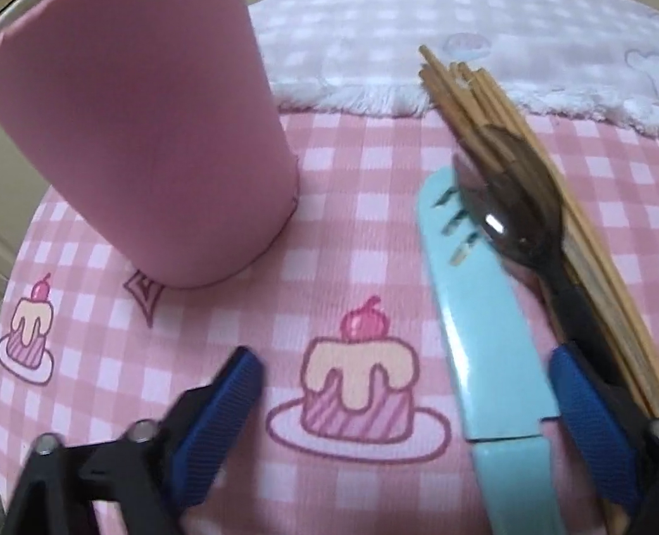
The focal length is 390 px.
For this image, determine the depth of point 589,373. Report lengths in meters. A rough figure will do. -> roughly 0.08 m
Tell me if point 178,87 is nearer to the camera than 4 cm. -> no
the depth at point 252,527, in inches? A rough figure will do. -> roughly 4 in
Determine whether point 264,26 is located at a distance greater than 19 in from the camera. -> no
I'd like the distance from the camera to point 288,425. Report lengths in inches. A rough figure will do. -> roughly 4 in
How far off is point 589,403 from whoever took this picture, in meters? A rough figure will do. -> roughly 0.08 m
